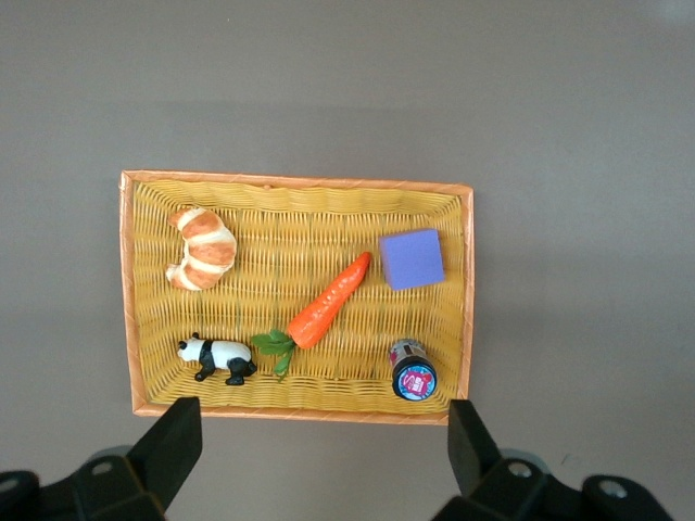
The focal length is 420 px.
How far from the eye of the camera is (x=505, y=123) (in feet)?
1.71

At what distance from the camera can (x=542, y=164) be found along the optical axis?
0.53 meters

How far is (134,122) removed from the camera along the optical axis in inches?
20.04

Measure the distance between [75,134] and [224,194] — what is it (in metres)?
0.20

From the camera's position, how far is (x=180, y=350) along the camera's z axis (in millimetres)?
515

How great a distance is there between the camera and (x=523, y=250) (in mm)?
538

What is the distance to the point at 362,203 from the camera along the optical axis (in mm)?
500

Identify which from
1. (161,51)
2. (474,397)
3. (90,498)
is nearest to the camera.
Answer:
(90,498)

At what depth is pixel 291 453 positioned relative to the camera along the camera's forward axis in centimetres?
56.3

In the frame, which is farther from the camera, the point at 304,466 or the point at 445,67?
the point at 304,466

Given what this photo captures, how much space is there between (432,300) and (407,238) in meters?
0.10

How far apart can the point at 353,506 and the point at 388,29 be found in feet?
2.04

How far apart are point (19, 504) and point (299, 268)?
44.0 centimetres

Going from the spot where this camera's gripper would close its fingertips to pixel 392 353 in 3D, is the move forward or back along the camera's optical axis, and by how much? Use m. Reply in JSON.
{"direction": "forward", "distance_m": 0.361}

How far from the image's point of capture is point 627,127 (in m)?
0.52

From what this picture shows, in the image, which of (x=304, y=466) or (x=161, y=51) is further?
(x=304, y=466)

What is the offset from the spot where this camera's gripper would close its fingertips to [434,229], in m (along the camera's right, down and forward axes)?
(0.104, -0.102, 0.306)

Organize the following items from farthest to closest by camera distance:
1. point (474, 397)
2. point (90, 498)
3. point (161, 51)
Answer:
point (474, 397), point (161, 51), point (90, 498)

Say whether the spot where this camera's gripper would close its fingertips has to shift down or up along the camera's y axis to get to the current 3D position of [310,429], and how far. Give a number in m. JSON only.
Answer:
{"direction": "down", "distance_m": 0.157}

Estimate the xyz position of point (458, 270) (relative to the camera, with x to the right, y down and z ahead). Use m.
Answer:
(0.124, 0.006, 0.485)

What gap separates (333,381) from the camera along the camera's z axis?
543 mm

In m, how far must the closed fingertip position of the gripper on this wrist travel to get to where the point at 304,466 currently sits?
0.46

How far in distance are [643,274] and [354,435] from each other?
0.44 m

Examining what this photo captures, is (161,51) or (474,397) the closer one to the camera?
(161,51)

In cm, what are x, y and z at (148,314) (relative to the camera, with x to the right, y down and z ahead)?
(-24.1, 5.8, 49.8)

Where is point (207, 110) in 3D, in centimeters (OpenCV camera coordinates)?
(-17.4, -18.9, 51.0)

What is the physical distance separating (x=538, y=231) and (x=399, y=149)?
0.21 meters
